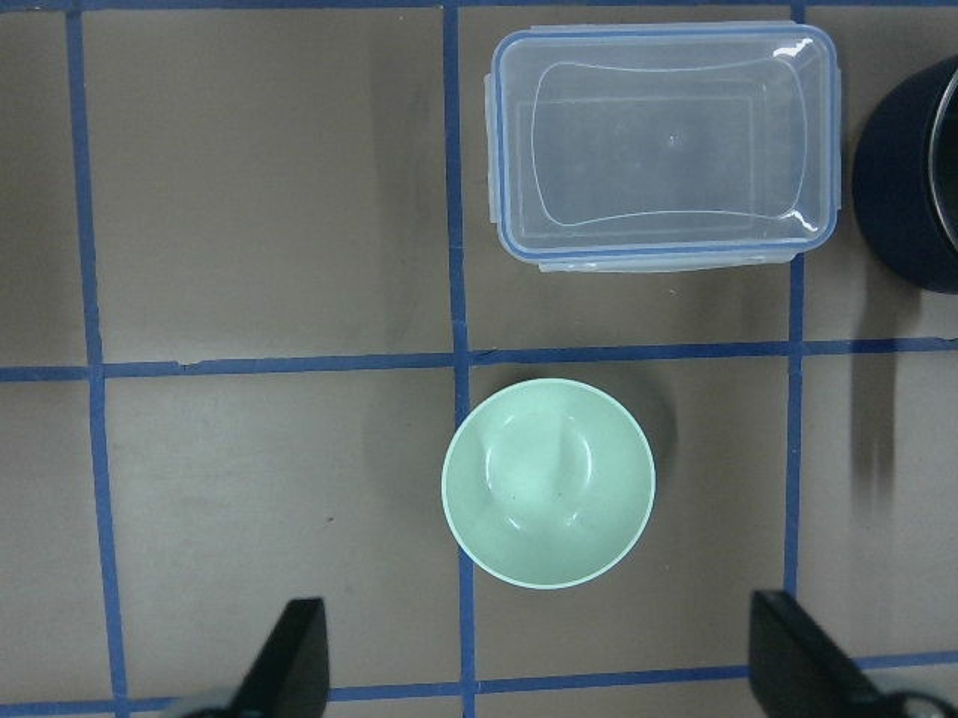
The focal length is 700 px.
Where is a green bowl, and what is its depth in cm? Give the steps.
Pixel: (547, 470)
Edge pixels: (442, 483), (654, 483)
Apparent size = 654 - 442 = 212 px
True size ≈ 13.2 cm
Depth = focal length · true size / apparent size = 700 · 13.2 / 212 = 43.6 cm
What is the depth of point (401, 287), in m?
0.471
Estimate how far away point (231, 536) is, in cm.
47.9
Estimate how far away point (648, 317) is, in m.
0.483
